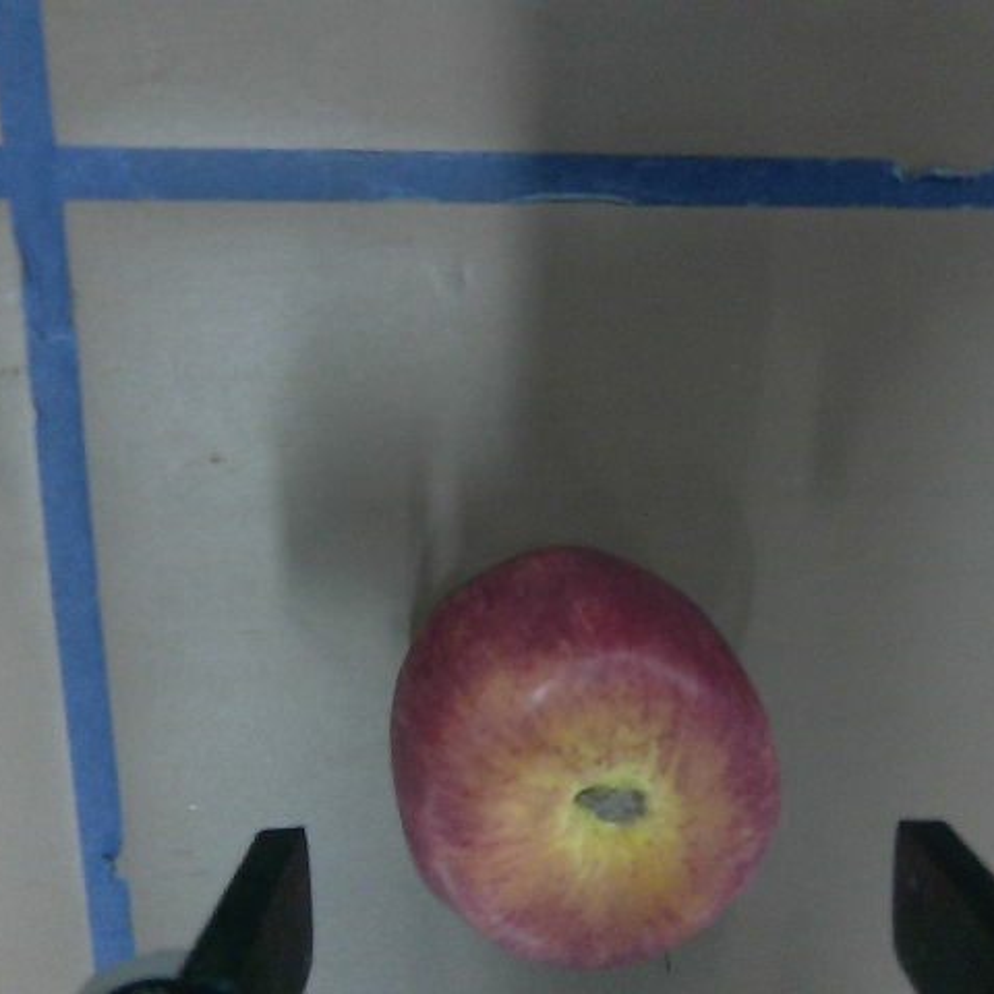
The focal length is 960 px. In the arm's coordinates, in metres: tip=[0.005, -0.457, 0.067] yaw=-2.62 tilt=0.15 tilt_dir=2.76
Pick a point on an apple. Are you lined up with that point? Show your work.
Apple: at (582, 756)
Going straight down, the gripper lands at: (589, 823)
Offset right in the picture: about -0.001 m
Offset up in the picture: about 0.012 m
Picture right, in the arm's axes = (cos(yaw), sin(yaw)) = (cos(-2.62), sin(-2.62)) = (-0.867, -0.498)
Picture up, in the arm's axes = (-sin(yaw), cos(yaw)) = (0.498, -0.867)
Move = offset right * picture right + offset up * picture up = -0.001 * (-0.867, -0.498) + 0.012 * (0.498, -0.867) = (0.007, -0.010) m
Target = tip + move = (0.005, -0.457) + (0.007, -0.010) = (0.012, -0.467) m
Distance to move = sqrt(0.007^2 + (-0.010)^2) = 0.012 m
Lined up (within 0.02 m)? 0.012 < 0.02, so yes
